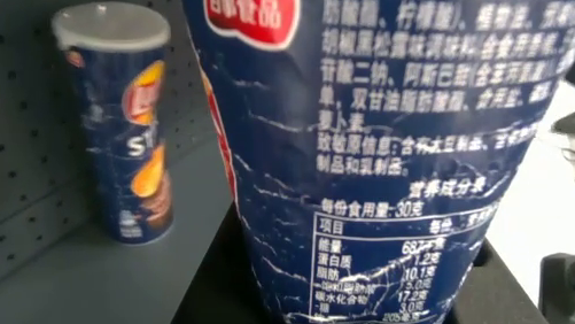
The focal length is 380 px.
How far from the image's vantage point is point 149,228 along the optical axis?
1.111 ft

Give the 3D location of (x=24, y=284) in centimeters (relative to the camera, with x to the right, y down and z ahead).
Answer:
(-20.8, 9.7, 30.5)

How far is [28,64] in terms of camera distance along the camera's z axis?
0.255 metres

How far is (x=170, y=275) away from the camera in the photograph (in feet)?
1.134

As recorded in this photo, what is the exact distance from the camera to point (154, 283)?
1.104ft

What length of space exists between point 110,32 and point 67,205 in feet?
0.545

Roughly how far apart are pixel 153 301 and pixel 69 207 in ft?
0.353

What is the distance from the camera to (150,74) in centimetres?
25.0

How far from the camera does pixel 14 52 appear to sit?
24.4 cm

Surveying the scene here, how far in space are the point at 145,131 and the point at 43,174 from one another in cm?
9.5

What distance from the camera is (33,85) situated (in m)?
0.263

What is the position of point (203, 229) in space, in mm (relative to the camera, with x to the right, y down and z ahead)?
(-86, 70, 394)

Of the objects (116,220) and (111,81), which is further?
(116,220)

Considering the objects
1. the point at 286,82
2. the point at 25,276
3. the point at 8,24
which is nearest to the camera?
the point at 286,82

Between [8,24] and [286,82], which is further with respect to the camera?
[8,24]

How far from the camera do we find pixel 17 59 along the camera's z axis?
0.248 meters

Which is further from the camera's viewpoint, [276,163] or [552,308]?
[552,308]

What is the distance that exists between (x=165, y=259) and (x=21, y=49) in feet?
0.665

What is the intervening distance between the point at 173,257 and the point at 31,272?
111 millimetres

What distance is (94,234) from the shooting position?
351 mm

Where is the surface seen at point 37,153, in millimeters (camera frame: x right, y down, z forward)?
(-184, -6, 285)

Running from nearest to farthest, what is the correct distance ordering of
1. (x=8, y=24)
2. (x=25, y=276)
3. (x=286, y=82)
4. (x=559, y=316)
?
(x=286, y=82), (x=8, y=24), (x=25, y=276), (x=559, y=316)

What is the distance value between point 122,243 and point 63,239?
4.8 centimetres
